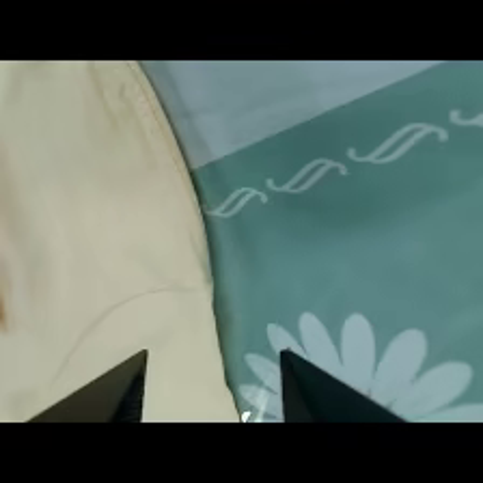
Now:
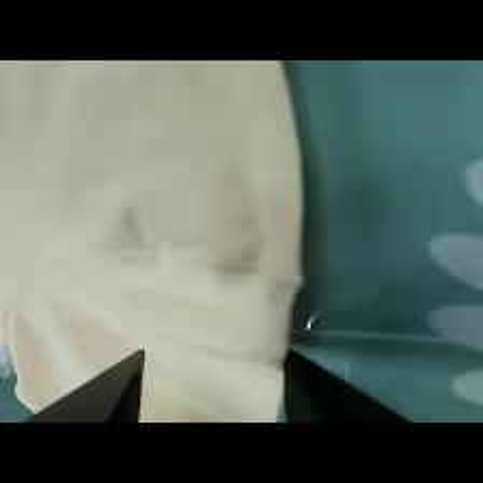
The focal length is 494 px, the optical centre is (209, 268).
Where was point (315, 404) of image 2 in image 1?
on the gripper
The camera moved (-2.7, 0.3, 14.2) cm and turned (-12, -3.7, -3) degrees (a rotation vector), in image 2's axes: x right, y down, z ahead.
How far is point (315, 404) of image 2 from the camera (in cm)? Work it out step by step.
Same point in image 1: it moves with the camera, so can't triangulate
Depth ≈ 15.5 cm
